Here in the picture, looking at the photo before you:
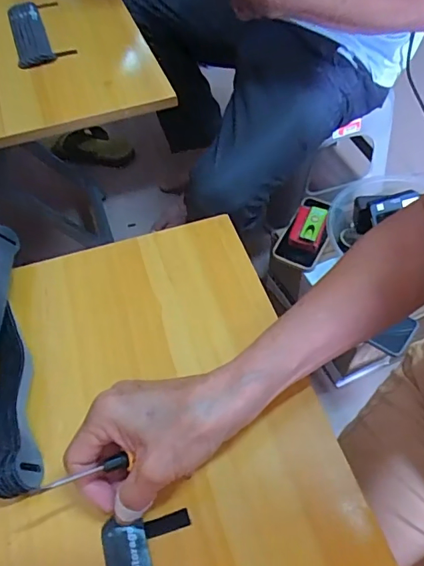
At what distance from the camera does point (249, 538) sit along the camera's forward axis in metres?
0.300

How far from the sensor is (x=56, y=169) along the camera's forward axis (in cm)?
107.2

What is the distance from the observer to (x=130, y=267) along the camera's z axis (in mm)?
430

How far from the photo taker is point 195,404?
0.268m

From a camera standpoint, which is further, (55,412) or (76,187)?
(76,187)

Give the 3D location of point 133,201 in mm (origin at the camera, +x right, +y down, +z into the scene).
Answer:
(-206, -211, 1193)

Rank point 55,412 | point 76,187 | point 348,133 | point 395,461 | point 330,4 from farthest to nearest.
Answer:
point 76,187 > point 348,133 > point 330,4 > point 395,461 > point 55,412

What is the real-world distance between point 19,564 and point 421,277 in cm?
32.6

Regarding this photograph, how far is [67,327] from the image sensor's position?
1.285ft

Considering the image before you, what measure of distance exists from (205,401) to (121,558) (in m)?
0.116

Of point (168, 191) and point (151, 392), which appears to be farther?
point (168, 191)

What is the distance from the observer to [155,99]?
57.9 cm

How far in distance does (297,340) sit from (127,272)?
0.193m

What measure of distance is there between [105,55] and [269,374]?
0.548 meters

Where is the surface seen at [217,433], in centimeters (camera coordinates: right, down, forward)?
(0.3, 8.8, 27.0)

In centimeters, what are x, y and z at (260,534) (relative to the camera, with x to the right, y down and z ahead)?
(3.1, 16.3, 30.1)

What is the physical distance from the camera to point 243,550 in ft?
0.973

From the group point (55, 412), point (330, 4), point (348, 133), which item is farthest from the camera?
point (348, 133)

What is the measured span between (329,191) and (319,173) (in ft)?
0.690

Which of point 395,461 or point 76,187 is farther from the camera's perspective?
point 76,187

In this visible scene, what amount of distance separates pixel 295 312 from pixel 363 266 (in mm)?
63

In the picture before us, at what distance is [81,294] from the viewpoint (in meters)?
0.411

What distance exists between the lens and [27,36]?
679 millimetres
